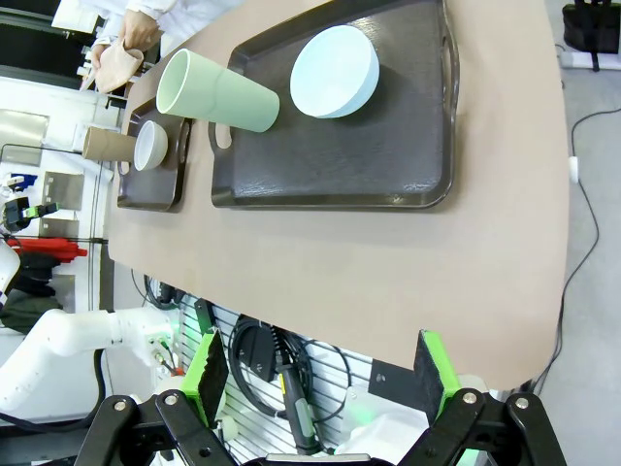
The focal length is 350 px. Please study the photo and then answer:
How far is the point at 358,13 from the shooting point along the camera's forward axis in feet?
1.33

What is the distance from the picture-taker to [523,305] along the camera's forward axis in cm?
27.7

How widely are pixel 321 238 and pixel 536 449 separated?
16.31 inches

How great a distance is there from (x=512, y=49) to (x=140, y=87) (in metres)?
1.07

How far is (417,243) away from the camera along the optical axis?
0.36m

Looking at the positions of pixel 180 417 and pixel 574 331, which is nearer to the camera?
pixel 180 417

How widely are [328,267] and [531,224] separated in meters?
0.26

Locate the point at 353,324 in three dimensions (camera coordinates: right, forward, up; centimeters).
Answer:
(6.5, 43.0, -10.2)

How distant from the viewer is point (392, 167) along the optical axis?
1.273ft

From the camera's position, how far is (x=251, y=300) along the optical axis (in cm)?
60.0

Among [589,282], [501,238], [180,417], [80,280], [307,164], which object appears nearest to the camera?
[180,417]

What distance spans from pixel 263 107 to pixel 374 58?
0.622 ft

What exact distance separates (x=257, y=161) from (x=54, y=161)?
3.76 meters

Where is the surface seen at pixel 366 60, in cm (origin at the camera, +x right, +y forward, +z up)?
(7.5, 37.1, 21.2)

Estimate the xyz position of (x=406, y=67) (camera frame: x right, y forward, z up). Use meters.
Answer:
(0.123, 0.369, 0.206)

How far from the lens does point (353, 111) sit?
1.323 feet

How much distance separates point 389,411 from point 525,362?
0.31 meters

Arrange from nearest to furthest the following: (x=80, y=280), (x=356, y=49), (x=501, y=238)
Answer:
1. (x=501, y=238)
2. (x=356, y=49)
3. (x=80, y=280)

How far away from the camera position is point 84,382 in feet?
10.63

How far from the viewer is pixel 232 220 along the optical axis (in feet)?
2.13

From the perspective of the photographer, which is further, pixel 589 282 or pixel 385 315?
pixel 589 282

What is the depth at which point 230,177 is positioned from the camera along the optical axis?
0.63m

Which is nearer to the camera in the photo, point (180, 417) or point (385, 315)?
point (180, 417)
